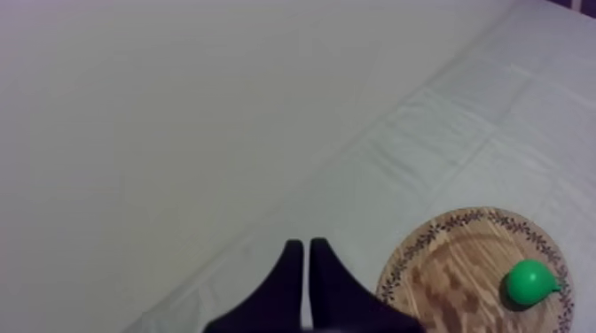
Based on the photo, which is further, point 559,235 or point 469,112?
point 469,112

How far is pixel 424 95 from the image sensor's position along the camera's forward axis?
0.735 metres

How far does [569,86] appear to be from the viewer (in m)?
0.585

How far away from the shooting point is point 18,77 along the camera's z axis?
32.8 centimetres

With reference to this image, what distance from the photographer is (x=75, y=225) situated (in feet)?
1.474

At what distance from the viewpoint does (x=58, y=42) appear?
346 mm

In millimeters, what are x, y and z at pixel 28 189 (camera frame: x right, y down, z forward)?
(-394, 30, 388)

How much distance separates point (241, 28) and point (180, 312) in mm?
535

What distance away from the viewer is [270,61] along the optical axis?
52.8 centimetres

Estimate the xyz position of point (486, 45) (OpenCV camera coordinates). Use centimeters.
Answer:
(49.4, -32.5, 75.7)

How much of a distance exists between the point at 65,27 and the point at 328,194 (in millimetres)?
557

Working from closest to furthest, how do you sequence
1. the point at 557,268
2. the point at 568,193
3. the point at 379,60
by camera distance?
the point at 557,268, the point at 568,193, the point at 379,60

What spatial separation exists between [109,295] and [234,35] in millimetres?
496

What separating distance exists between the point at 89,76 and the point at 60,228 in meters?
0.240

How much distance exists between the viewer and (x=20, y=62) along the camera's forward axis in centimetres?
32.3

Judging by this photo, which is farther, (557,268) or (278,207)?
(278,207)

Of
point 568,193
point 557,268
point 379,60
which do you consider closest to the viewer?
point 557,268

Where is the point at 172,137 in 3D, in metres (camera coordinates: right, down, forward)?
(-0.189, -0.048, 0.494)

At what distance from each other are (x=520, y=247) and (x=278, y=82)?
488 millimetres

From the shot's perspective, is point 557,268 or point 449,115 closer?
point 557,268

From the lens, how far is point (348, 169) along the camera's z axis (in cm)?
69.8

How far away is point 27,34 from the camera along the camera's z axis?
316 mm

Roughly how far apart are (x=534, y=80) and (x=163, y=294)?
925 mm
